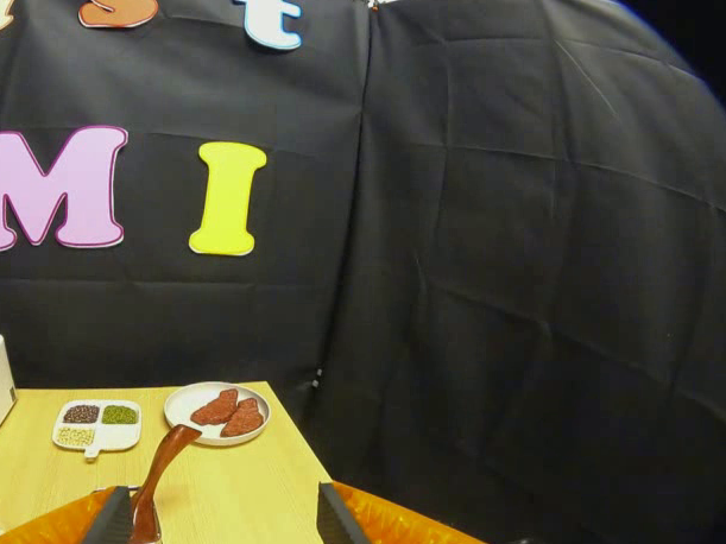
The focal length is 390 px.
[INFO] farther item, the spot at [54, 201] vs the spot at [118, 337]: The spot at [118, 337]
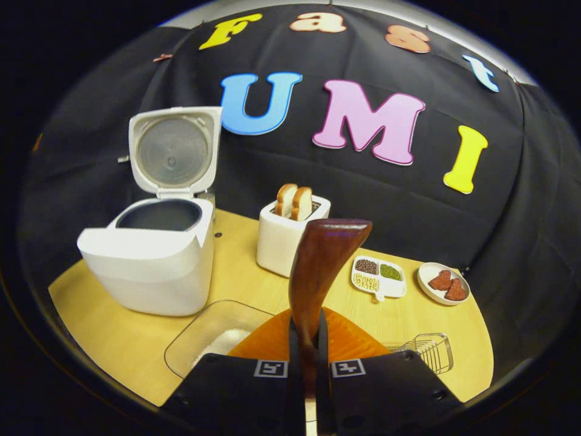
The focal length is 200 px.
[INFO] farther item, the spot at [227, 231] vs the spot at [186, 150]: The spot at [227, 231]
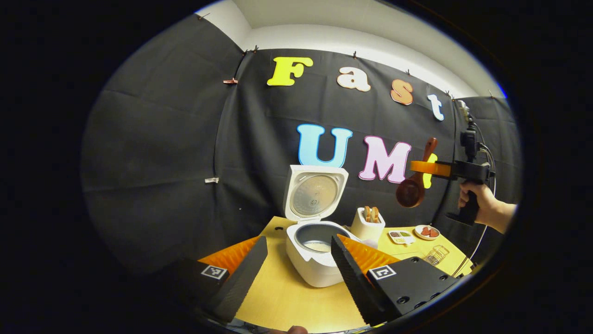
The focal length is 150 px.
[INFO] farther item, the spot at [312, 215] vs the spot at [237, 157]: The spot at [237, 157]
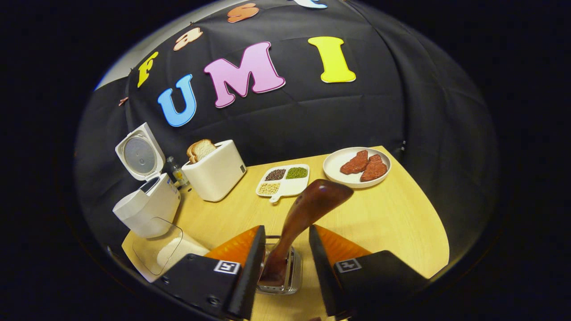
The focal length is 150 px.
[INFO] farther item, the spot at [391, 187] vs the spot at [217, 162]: The spot at [217, 162]
